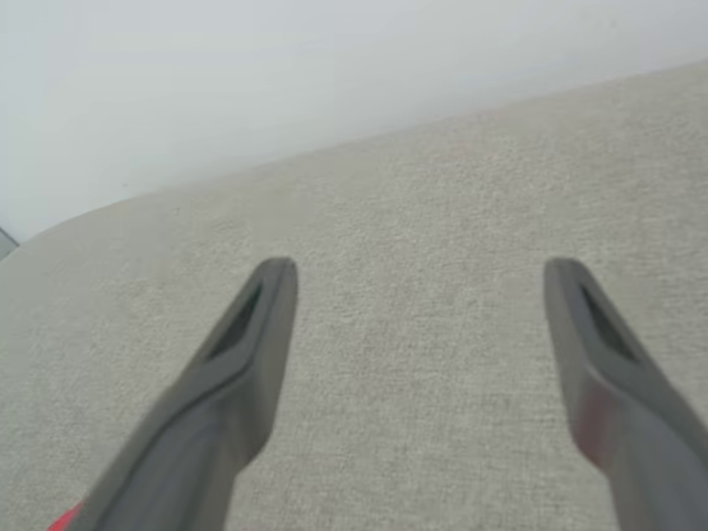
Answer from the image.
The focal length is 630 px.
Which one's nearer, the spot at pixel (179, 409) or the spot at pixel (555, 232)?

spot at pixel (179, 409)

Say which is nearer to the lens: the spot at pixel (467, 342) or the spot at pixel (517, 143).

spot at pixel (467, 342)

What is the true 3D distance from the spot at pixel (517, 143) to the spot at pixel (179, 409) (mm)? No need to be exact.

346

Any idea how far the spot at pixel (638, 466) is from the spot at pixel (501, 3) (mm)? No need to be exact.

543

